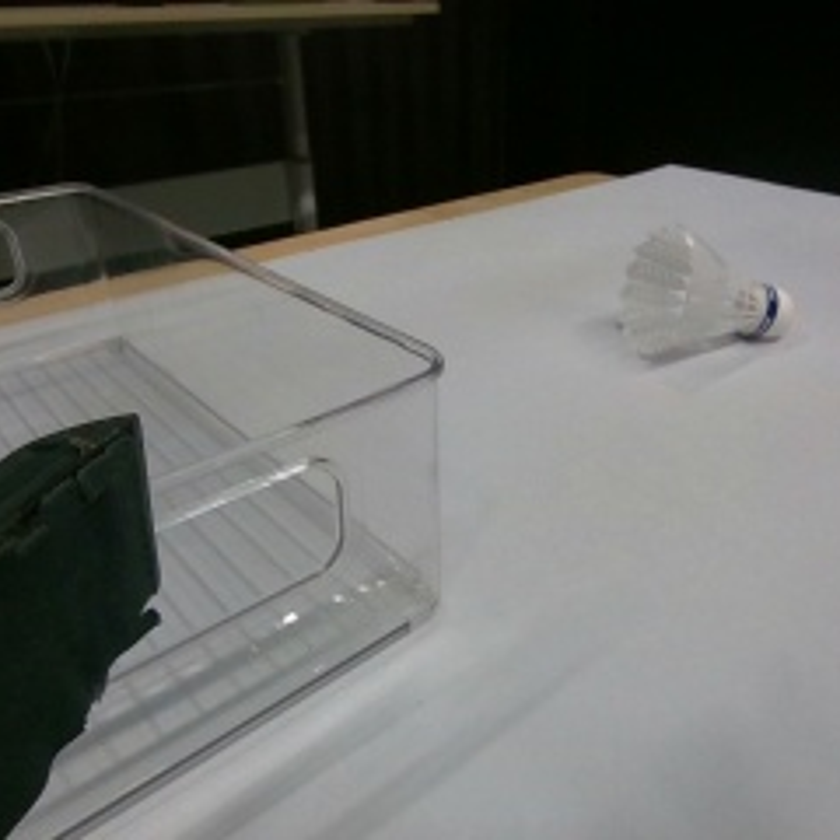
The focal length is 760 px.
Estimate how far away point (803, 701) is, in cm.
19.0
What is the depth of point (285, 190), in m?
1.763
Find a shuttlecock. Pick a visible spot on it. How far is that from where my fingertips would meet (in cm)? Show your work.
Where the fingertips would meet: at (520, 471), depth ≈ 11.4 cm
Shuttlecock: at (698, 295), depth ≈ 34.7 cm
Forward = object depth − fingertip depth = 34.7 − 11.4 = 23.3 cm
Right of the fingertips ≈ 10.1 cm
Down from the fingertips ≈ -6.5 cm
Distance = √(forward² + right² + down²) = √(23.3² + 10.1² + (-6.5)²) = 26.2 cm
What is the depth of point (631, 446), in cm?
29.5
